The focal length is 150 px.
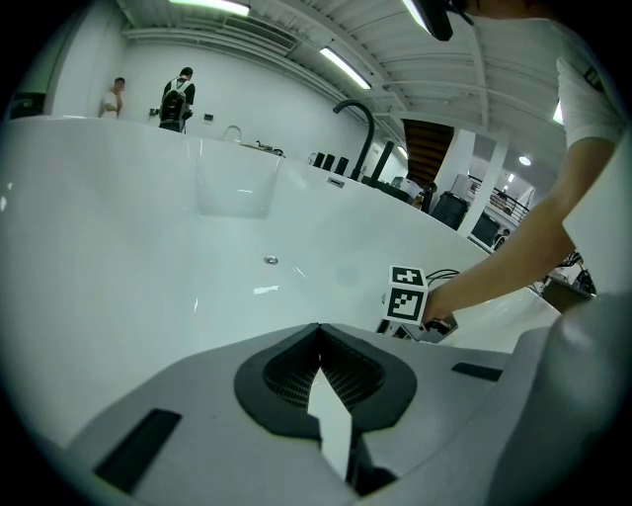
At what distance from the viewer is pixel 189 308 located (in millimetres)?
331

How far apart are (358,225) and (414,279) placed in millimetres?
321

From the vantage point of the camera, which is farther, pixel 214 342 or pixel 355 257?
pixel 355 257

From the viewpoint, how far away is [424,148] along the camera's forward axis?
9.405 feet

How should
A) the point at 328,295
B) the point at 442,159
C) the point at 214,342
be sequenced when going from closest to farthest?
1. the point at 214,342
2. the point at 328,295
3. the point at 442,159

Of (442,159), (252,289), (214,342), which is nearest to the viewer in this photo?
(214,342)

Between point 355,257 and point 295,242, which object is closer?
point 355,257

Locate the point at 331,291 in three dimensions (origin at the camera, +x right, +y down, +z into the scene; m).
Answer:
(0.058, 0.155, 0.582)

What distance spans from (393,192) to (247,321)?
272.1cm

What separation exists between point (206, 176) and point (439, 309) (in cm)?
120.0

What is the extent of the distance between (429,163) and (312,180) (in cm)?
434.8

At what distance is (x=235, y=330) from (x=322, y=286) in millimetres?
365

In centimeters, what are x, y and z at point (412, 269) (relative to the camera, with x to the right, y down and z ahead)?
(18.2, 3.3, 25.5)

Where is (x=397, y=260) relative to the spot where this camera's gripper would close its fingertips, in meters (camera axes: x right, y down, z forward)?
(0.232, -0.029, 0.301)

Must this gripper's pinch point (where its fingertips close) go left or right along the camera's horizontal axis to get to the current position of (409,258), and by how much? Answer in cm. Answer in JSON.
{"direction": "right", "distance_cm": 25.6}

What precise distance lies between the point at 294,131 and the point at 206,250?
3.556m

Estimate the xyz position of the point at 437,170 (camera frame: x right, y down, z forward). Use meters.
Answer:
(3.206, -2.165, 3.009)

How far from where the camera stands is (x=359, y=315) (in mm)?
489

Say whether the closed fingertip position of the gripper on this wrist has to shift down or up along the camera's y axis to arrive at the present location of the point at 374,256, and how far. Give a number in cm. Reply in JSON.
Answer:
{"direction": "up", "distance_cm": 3.9}

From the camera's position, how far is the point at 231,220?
2.774ft

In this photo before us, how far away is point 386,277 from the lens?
433 mm

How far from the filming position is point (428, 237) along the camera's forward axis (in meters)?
0.347

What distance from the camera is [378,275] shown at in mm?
452

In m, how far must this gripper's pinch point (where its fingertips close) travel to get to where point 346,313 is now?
0.465

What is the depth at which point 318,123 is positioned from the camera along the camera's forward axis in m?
2.944

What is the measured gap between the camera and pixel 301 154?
10.649ft

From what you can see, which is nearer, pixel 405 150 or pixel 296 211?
pixel 296 211
